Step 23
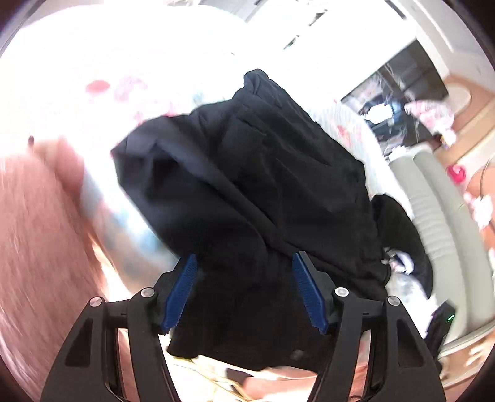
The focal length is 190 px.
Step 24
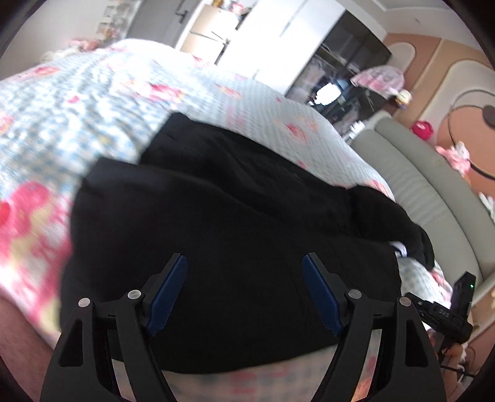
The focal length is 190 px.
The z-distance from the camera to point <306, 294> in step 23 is 3 inches.
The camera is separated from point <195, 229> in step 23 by 6 inches.
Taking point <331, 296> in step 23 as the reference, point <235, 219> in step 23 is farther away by 4 inches.
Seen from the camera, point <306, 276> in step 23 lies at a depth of 3 inches.
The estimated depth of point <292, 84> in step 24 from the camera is 69 inches.
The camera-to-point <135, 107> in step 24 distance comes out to 14 inches.
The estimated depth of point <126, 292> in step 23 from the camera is 5 inches.
